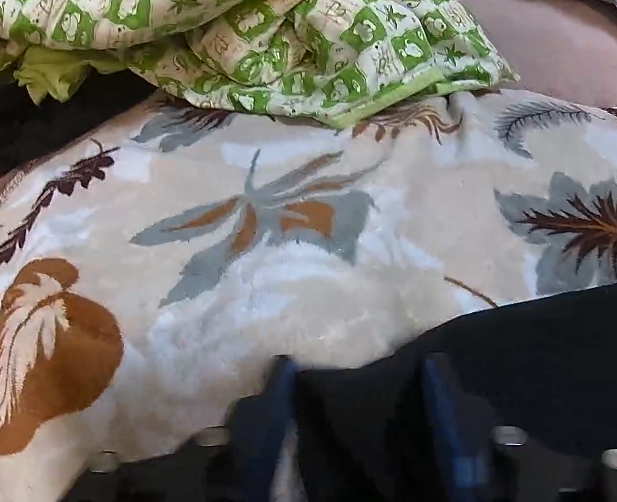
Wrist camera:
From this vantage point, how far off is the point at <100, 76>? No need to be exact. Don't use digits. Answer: Thirty-five centimetres.
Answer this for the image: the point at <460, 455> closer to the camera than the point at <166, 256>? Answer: Yes.
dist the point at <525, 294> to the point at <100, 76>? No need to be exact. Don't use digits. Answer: Forty-five centimetres.
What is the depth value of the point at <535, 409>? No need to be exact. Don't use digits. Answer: Thirteen centimetres.
